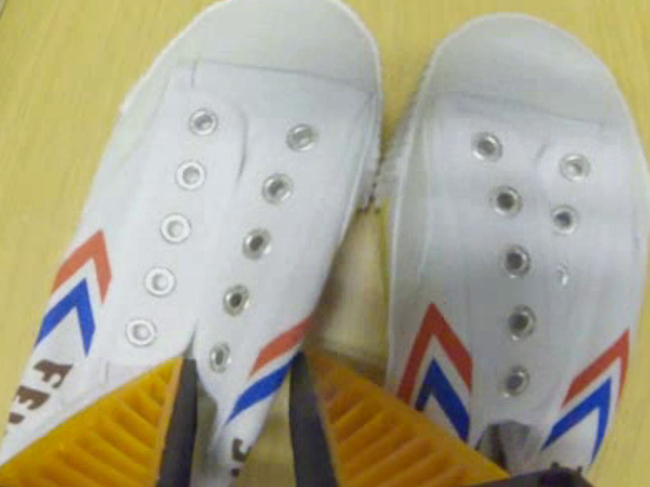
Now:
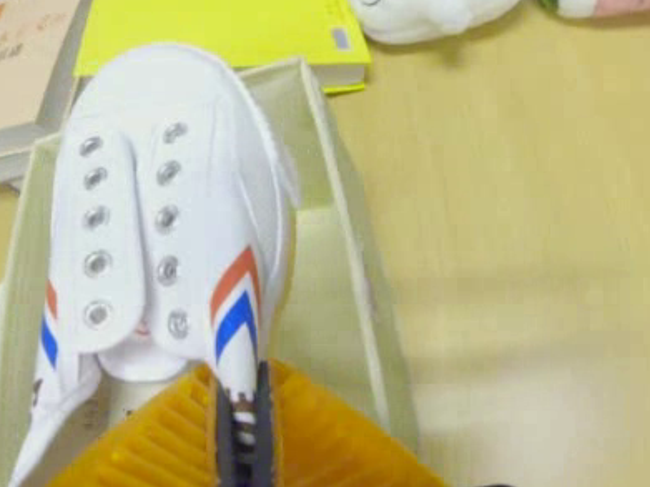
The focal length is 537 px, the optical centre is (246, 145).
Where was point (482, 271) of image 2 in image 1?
[61, 58]
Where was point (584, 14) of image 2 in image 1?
out of view
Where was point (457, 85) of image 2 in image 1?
out of view
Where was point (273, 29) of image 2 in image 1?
out of view
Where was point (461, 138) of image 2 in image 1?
out of view
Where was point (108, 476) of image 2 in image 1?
on the gripper
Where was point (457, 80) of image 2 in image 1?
out of view
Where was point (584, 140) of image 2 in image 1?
out of view
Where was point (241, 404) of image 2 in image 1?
on the gripper
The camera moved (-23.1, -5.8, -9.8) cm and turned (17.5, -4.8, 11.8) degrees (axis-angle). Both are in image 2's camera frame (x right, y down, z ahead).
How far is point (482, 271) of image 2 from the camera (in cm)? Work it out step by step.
In image 1: (61, 58)
Lens distortion: too large to triangulate
Depth by eye ≈ 33.9 cm
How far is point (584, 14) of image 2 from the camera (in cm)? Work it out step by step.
In image 1: out of view, so can't triangulate
Depth by eye ≈ 43.5 cm
